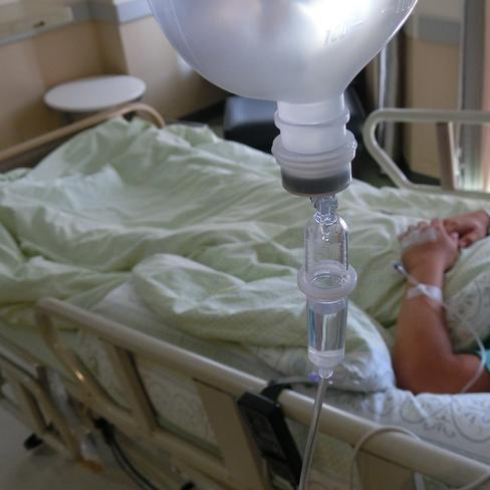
Camera-wise, the plastic iv connector located at (325, 284) or the spot at (284, 398), which is closer? Answer in JSON.

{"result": "plastic iv connector located at (325, 284)"}

Is the spot at (293, 27) less than 94 centimetres from the camera? Answer in JSON.

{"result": true}

Camera-to-spot at (341, 282) range (centimeters)? Round it. Answer in JSON.

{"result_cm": 48}

Range to the spot at (294, 75) (centimeters)? Round it. Answer in JSON.

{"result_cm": 43}

I want to know how far the plastic iv connector located at (325, 284) is from the spot at (294, 75). Give it in centimeters. Round it. Answer in JSON.

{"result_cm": 11}

how far the spot at (284, 398) from the spot at (341, 282)
Give it in centimeters. Round it. Answer in JSON.

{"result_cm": 18}

